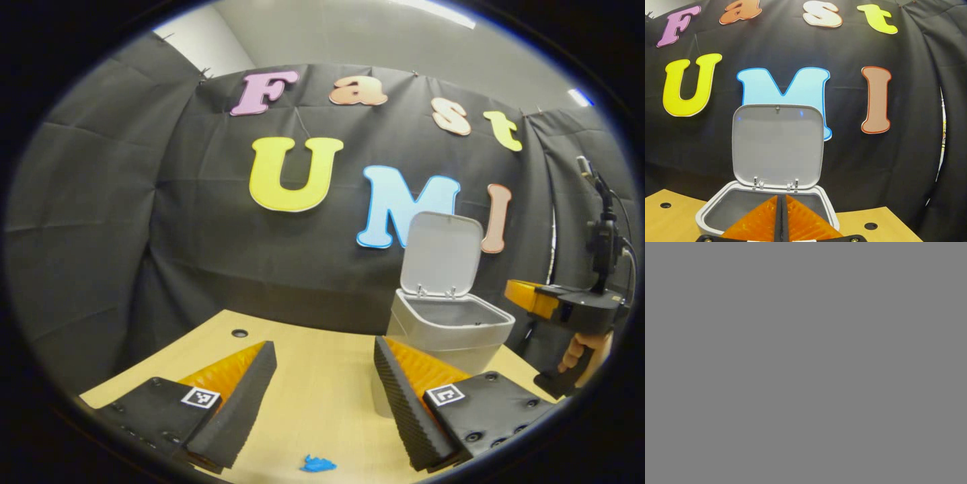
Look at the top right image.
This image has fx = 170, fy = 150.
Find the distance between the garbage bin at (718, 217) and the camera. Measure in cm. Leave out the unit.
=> 20.2
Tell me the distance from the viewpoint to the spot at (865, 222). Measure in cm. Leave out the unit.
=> 50.2
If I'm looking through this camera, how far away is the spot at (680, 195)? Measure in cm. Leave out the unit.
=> 52.4
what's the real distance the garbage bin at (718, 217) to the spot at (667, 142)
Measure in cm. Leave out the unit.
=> 54.4
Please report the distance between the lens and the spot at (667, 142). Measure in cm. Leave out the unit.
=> 50.1
